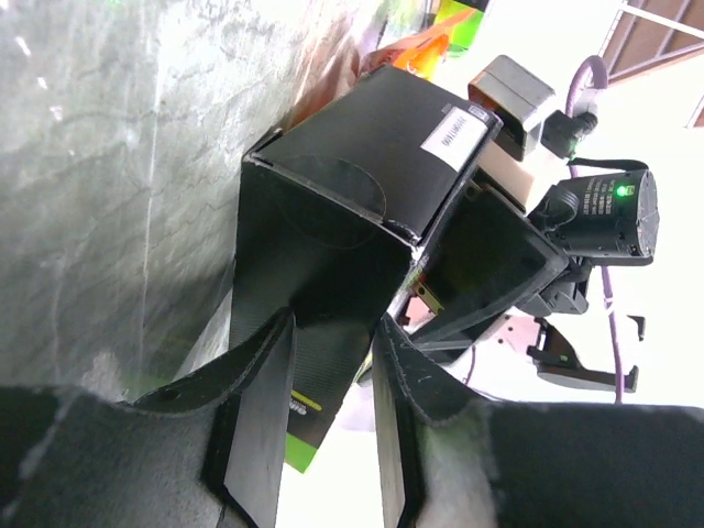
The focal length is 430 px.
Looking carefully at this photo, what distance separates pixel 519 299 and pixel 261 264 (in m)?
0.15

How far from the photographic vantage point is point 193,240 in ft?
0.34

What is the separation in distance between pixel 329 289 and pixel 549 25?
0.85 meters

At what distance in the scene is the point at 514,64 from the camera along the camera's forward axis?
0.21 m

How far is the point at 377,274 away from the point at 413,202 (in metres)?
0.02

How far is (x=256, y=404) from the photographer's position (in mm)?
86

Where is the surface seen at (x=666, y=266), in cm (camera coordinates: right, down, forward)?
(62.1, 0.0, 83.8)

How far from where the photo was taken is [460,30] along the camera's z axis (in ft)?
1.70

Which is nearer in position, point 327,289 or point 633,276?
point 327,289

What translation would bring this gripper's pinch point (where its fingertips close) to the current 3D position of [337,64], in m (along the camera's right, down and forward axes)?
(0.000, -0.101, 0.027)

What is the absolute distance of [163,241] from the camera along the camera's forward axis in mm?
88

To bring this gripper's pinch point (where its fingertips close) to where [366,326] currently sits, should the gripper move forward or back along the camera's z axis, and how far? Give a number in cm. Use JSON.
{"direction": "back", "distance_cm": 1.8}

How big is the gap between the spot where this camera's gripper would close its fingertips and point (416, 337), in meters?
0.10

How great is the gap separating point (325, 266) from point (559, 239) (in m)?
0.23

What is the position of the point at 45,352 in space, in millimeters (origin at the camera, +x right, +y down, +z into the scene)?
(-46, 13, 64)

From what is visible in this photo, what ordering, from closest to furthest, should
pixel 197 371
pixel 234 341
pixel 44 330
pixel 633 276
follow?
pixel 44 330
pixel 197 371
pixel 234 341
pixel 633 276

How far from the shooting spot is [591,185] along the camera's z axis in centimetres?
27.6

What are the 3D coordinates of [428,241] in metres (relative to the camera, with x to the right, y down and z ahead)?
(0.021, -0.007, 0.115)

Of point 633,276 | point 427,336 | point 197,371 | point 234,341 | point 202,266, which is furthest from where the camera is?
point 633,276

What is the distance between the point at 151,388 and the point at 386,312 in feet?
0.22

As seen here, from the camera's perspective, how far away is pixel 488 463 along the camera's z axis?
0.03 m

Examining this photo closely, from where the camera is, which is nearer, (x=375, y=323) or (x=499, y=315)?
(x=375, y=323)

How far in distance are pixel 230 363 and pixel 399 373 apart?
0.04 m

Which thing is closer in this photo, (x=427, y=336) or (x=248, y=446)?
(x=248, y=446)

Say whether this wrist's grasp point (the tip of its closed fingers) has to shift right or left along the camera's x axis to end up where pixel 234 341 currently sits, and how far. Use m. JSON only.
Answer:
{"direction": "left", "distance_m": 0.040}

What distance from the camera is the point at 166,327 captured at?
107 mm

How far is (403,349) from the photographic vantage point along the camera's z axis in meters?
0.10
